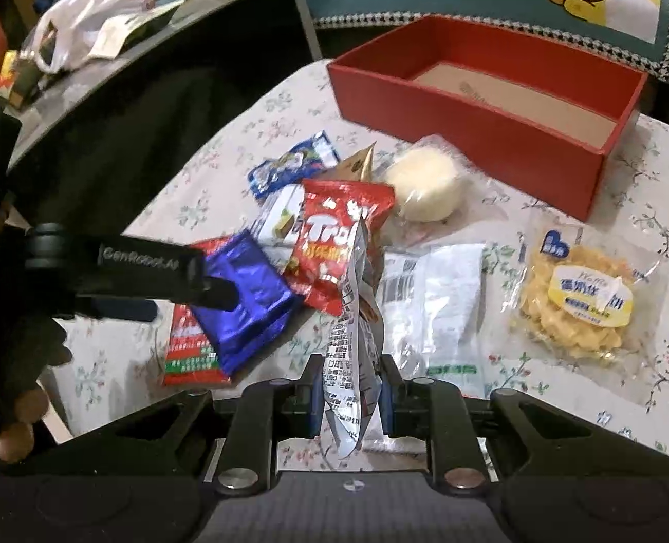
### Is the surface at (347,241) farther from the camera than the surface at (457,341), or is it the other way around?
surface at (347,241)

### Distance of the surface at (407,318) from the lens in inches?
9.2

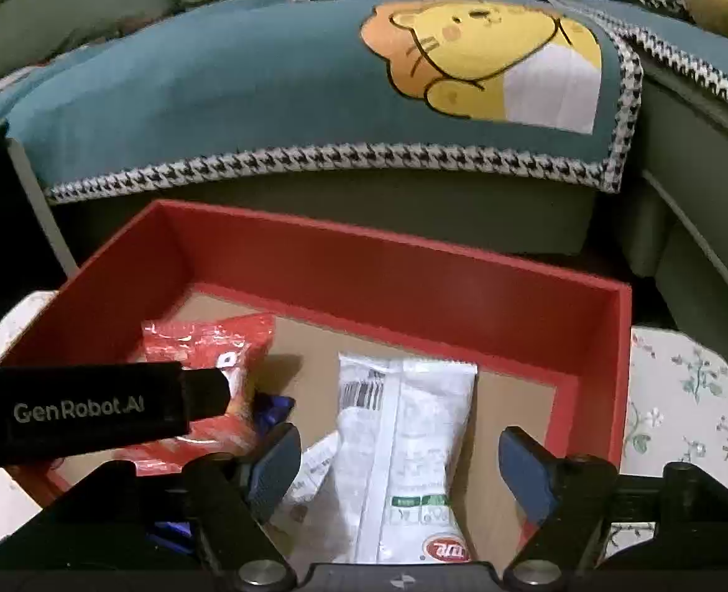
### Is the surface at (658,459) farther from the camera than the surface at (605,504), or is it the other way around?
surface at (658,459)

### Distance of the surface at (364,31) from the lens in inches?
15.3

